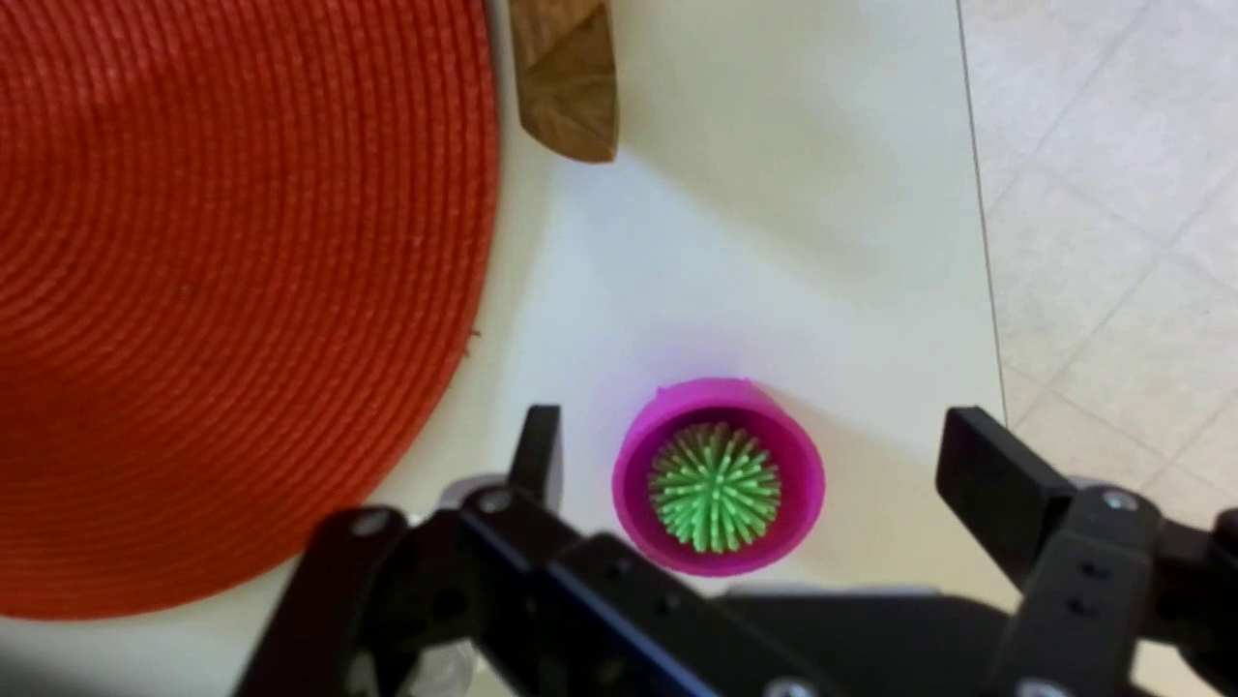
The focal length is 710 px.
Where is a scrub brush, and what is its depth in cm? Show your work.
Location: (716, 487)
Opposite edges: (649, 488), (780, 488)
Size in pixels = 780 - 649 = 131 px
True size ≈ 4.0 cm
Distance from the camera = focal length * true size / size in pixels = 710 * 4.0 / 131 = 21.7 cm
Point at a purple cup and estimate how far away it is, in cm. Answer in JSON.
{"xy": [711, 400], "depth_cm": 20.7}
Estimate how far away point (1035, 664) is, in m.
0.073
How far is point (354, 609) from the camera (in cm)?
9.0
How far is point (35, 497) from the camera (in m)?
0.252
